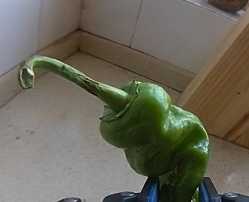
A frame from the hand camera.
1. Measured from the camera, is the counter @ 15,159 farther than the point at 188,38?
no
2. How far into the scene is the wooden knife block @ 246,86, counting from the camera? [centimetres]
34.2 centimetres
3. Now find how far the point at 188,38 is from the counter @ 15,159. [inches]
13.6 inches
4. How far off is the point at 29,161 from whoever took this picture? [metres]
0.314 metres
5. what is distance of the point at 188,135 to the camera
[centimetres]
11.5 centimetres
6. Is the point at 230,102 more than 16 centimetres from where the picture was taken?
yes
